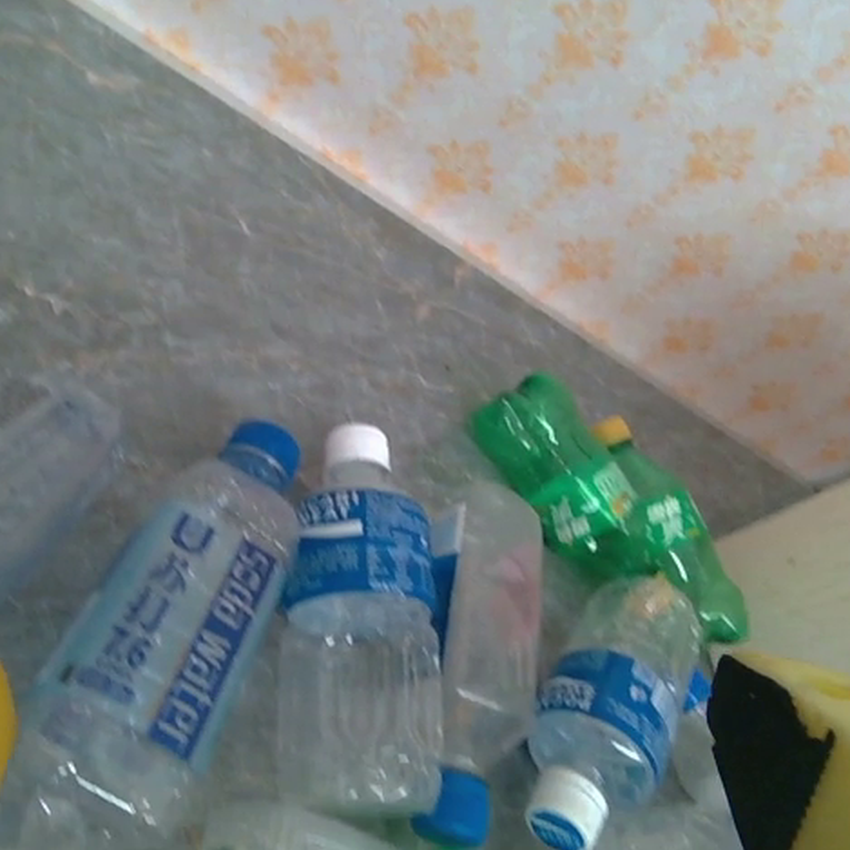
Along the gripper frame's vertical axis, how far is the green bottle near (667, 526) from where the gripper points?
Down by 17.9 centimetres
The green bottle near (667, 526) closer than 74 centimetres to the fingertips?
Yes
